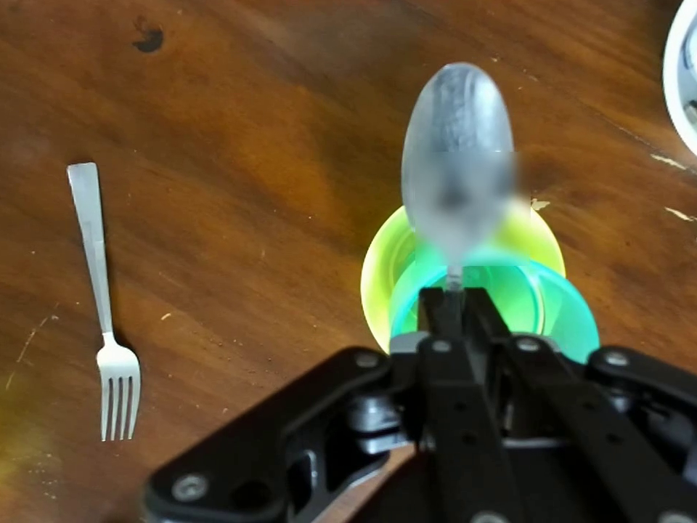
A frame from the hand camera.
How far is the spoon at [457, 138] from me, looking through this camera?
Options: 25.3 centimetres | 16.5 centimetres
16.5 centimetres
How far do you reckon the spot at [25, 438] is from the fork at [96, 254]?
Options: 30.2 centimetres | 14.6 centimetres | 129.1 centimetres | 62.5 centimetres
14.6 centimetres
Say the depth of the spot at [237, 460].
Options: 9.0 centimetres | 16.1 centimetres
9.0 centimetres
Checking: how far is the fork at [96, 254] from my camera right now?
Options: 35.8 centimetres | 20.5 centimetres
35.8 centimetres
